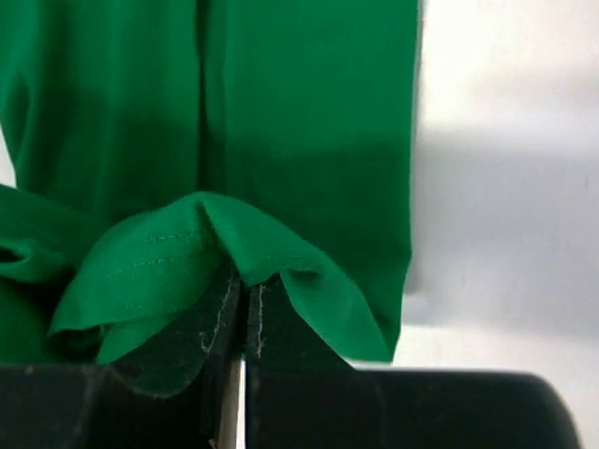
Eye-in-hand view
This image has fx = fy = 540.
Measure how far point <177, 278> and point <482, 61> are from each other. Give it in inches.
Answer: 5 in
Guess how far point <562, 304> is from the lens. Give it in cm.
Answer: 22 cm
